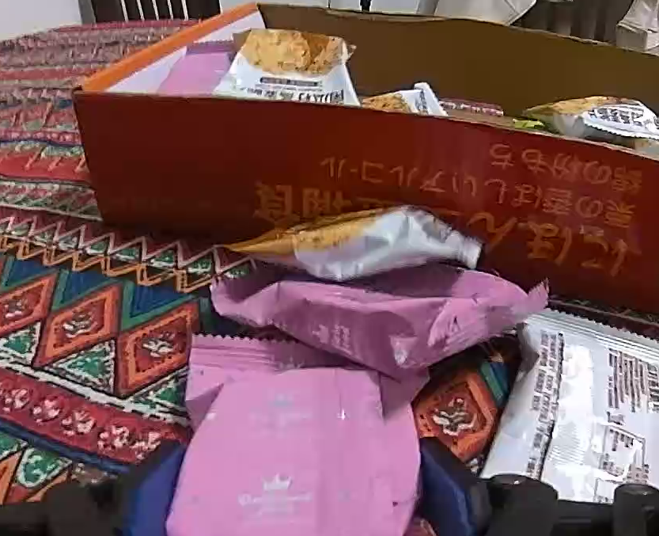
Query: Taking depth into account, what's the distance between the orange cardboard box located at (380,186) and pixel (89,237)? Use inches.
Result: 5.6 in
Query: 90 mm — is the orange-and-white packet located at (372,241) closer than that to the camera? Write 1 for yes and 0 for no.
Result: 0
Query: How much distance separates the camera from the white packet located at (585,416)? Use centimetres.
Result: 16.8 cm
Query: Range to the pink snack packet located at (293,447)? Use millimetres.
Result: 127 mm
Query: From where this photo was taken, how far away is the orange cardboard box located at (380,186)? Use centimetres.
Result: 22.5 cm
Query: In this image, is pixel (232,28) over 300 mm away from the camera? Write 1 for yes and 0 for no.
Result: 1
